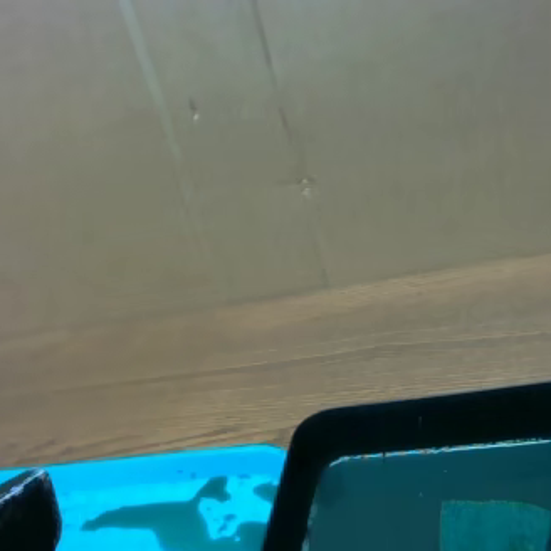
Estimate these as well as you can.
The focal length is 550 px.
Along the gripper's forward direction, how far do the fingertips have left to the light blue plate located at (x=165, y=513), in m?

0.207

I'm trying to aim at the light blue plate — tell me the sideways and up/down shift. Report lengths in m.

left: 0.105 and down: 0.217

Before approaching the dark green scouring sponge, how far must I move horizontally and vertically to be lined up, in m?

right: 0.084 and down: 0.138

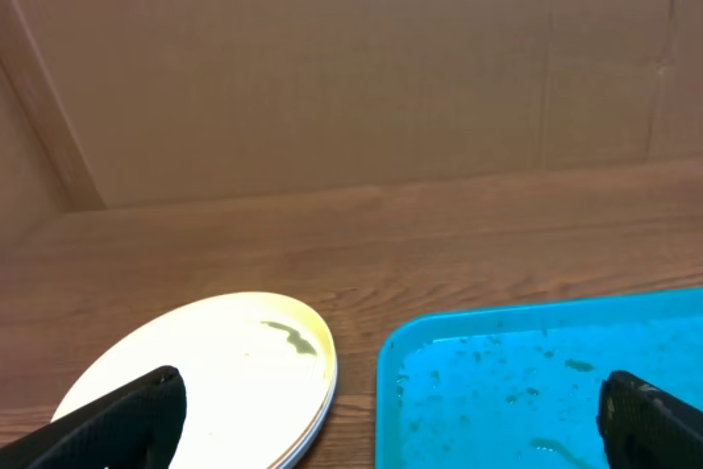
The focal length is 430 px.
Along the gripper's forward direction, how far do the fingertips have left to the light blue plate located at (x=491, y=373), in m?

0.158

